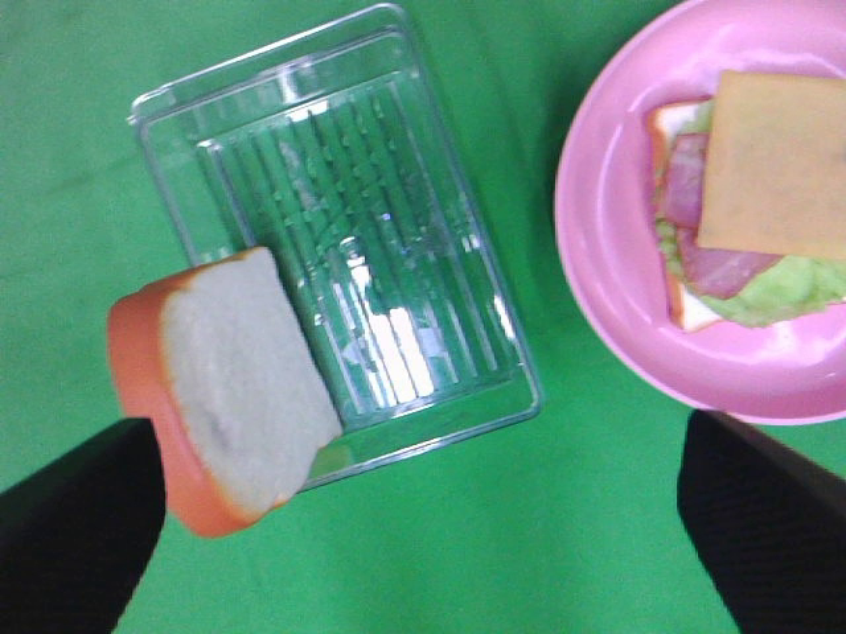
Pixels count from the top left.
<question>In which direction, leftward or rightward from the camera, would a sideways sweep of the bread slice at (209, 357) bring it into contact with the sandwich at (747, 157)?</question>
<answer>rightward</answer>
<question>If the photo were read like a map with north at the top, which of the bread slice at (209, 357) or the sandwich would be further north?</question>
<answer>the sandwich</answer>
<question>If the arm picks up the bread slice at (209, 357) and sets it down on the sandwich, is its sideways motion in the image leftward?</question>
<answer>no</answer>
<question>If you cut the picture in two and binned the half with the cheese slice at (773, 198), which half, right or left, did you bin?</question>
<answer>right</answer>
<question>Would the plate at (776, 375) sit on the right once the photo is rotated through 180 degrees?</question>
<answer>no</answer>
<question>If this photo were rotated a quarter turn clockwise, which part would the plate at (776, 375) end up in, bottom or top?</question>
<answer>bottom</answer>
